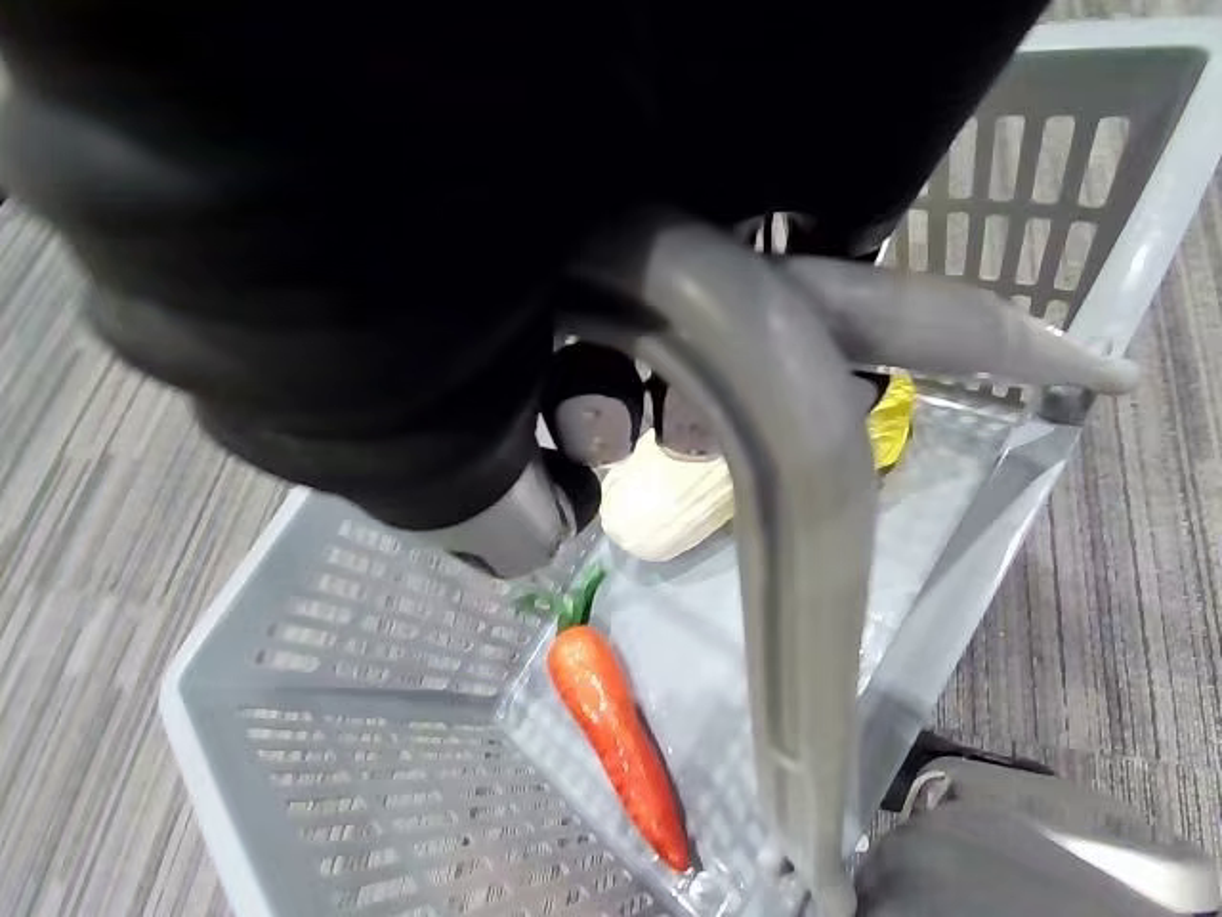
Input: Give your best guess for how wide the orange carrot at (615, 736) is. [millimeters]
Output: 35 millimeters.
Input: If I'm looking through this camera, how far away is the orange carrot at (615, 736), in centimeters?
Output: 35.2 centimeters.
